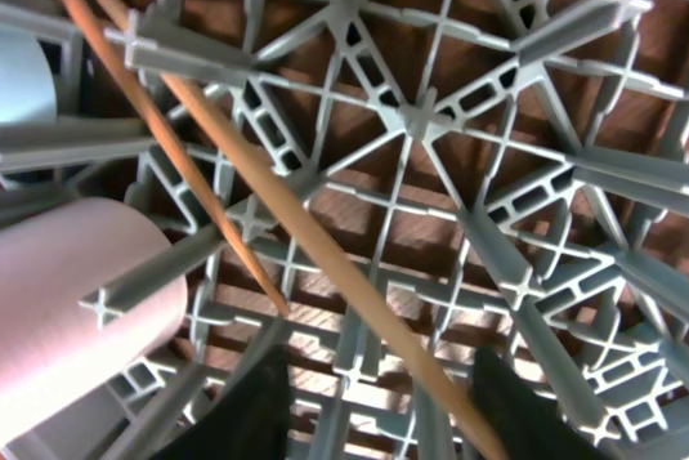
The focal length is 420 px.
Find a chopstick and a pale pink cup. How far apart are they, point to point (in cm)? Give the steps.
Chopstick: pixel (278, 197), depth ≈ 10.3 cm
Pale pink cup: pixel (49, 357), depth ≈ 12.8 cm
Difference in the image plane ≈ 9.1 cm
Depth difference = 12.8 − 10.3 = 2.5 cm
Total distance = √(difference in the image plane² + depth difference²) = √(9.1² + 2.5²) = 9.4 cm
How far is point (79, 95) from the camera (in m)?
0.18
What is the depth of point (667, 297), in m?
0.15
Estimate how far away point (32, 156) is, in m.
0.13
